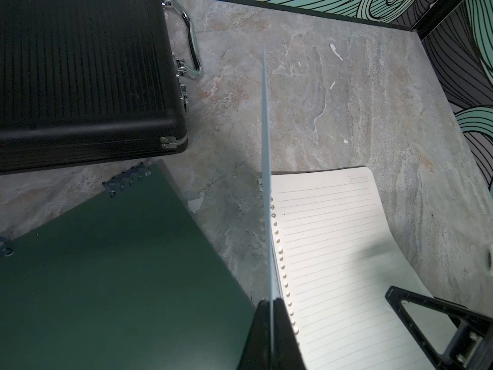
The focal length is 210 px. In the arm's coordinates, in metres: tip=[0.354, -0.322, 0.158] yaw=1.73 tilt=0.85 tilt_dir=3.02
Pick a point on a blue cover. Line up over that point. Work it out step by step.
Blue cover: pixel (266, 128)
Spot straight below the gripper: (232, 282)
Offset right in the picture: about 0.031 m
Offset up in the picture: about 0.177 m
Picture right, in the arm's axes = (cos(yaw), sin(yaw)) = (cos(1.73), sin(1.73)) = (-0.159, 0.987)
Picture up, in the arm's axes = (-sin(yaw), cos(yaw)) = (-0.987, -0.159)
Move = offset right * picture right + offset up * picture up = 0.031 * (-0.159, 0.987) + 0.177 * (-0.987, -0.159) = (-0.180, 0.002) m
Goal = tip + move = (0.354, -0.322) + (-0.180, 0.002) = (0.174, -0.320) m
Distance to move = sqrt((-0.180)^2 + 0.002^2) = 0.180 m
Lined up before the move (within 0.02 m)? 0.180 >= 0.02, so no
